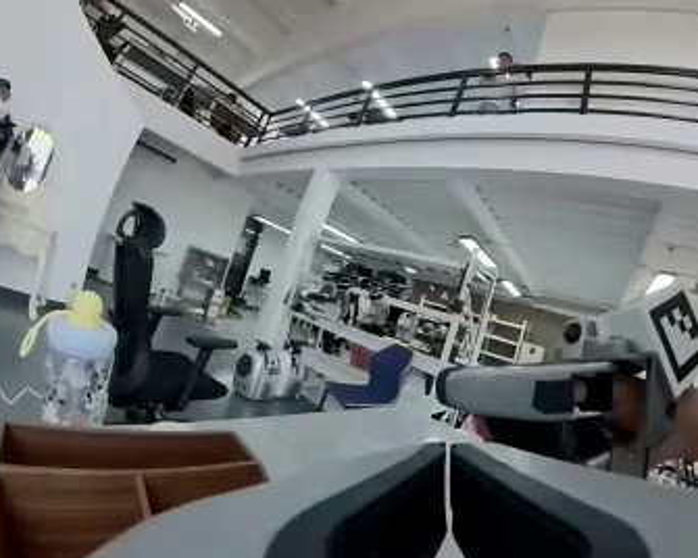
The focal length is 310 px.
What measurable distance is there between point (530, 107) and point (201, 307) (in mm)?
5934

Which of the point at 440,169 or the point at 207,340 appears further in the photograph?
the point at 440,169

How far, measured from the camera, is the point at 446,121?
8.699ft

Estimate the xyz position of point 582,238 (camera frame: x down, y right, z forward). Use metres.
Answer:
(-0.509, 2.653, 2.961)

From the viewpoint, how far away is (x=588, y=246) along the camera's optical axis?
3.049 m

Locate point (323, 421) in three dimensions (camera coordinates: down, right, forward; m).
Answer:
(0.383, -0.080, 0.829)

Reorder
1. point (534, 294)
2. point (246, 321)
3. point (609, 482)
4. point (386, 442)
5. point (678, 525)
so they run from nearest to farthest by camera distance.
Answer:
point (678, 525)
point (609, 482)
point (386, 442)
point (534, 294)
point (246, 321)

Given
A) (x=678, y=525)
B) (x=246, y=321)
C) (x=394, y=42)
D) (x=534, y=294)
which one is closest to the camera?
(x=678, y=525)

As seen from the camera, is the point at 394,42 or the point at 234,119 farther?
the point at 234,119

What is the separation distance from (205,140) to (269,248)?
2.377 metres

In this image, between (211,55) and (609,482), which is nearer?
(609,482)

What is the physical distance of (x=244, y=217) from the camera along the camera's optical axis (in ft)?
20.208

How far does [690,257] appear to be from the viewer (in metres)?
2.090

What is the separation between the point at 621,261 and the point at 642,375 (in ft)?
13.846

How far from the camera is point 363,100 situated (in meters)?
3.893

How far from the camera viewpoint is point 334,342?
11.873ft

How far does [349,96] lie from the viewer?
412.7cm

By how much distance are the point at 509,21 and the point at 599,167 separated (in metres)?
2.476

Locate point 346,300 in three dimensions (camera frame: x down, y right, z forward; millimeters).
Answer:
(214, -24, 3146)

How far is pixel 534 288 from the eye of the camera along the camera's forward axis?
4.890 meters

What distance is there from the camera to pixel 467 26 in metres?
3.020

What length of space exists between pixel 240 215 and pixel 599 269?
6.137 metres

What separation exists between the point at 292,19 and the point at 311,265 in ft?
15.481
